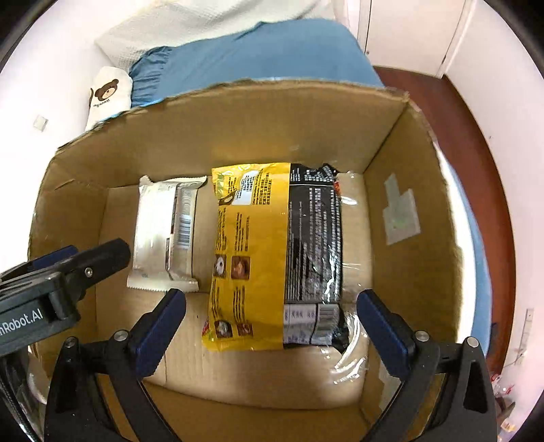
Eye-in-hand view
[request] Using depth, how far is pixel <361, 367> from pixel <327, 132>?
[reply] 185 mm
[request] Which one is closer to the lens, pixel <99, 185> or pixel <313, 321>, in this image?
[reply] pixel <313, 321>
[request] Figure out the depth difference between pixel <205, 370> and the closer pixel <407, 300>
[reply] 37 mm
